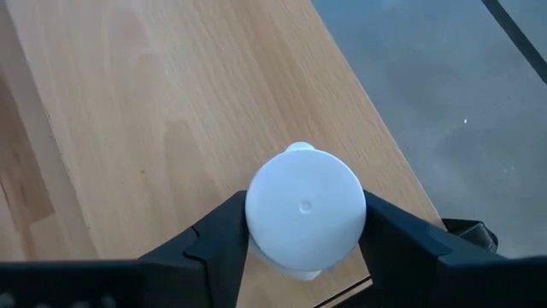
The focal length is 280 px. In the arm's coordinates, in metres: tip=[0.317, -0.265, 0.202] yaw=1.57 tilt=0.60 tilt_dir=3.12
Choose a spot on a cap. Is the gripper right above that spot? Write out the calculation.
Cap: at (257, 231)
Going straight down, the gripper lands at: (305, 201)
Gap right in the picture ≈ -0.017 m
Gap up in the picture ≈ -0.011 m
Picture right, in the arm's axes = (cos(yaw), sin(yaw)) = (cos(1.57), sin(1.57)) = (0.001, 1.000)
Picture up, in the arm's axes = (-sin(yaw), cos(yaw)) = (-1.000, 0.001)
Move = gap right * picture right + gap up * picture up = -0.017 * (0.001, 1.000) + (-0.011) * (-1.000, 0.001) = (0.011, -0.017) m
Goal = tip + move = (0.317, -0.265) + (0.011, -0.017) = (0.328, -0.282) m
Distance to move = sqrt(0.011^2 + (-0.017)^2) = 0.02025 m
Lined up (within 0.02 m)? 0.02025 >= 0.02, so no
